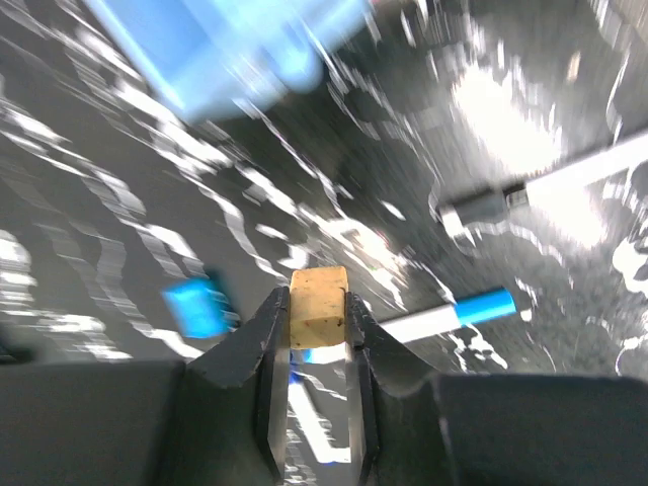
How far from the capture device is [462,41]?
17.5 centimetres

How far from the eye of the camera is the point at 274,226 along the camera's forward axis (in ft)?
0.725

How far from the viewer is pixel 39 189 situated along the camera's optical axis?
23.7cm

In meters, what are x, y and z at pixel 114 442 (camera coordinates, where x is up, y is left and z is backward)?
(-0.015, 0.016, -0.029)

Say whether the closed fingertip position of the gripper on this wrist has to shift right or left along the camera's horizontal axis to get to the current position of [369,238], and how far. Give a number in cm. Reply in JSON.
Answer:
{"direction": "right", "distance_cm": 2.6}

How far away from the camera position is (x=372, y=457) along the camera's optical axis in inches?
2.54

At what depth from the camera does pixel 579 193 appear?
18.9 centimetres

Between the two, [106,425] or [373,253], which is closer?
[106,425]

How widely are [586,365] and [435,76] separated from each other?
0.589 ft

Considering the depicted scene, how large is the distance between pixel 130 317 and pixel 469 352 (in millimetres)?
217

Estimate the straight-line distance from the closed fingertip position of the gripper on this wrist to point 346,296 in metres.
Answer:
0.015

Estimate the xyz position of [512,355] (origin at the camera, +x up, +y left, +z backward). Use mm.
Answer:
(-63, -108, -226)

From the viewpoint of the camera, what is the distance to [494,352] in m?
0.228

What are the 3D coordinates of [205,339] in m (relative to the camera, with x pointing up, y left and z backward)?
(-0.059, 0.076, -0.249)

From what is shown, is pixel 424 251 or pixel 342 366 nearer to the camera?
pixel 424 251

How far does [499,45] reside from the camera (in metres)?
0.173

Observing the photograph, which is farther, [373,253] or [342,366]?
[342,366]

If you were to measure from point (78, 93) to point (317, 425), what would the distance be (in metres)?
0.248

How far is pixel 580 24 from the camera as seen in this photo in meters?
0.166

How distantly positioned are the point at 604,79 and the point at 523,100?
0.109ft

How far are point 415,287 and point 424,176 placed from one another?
6.2 cm

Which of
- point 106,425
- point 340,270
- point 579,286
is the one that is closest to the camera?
point 106,425

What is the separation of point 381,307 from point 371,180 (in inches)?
2.91

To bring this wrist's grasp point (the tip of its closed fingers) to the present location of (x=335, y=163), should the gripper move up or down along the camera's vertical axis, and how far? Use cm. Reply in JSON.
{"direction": "up", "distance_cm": 6.2}

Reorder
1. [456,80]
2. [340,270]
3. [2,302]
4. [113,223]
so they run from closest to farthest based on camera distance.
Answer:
1. [340,270]
2. [456,80]
3. [113,223]
4. [2,302]

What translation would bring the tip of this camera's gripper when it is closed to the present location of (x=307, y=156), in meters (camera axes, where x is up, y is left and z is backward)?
(0.066, 0.008, -0.055)

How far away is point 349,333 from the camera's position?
0.107 m
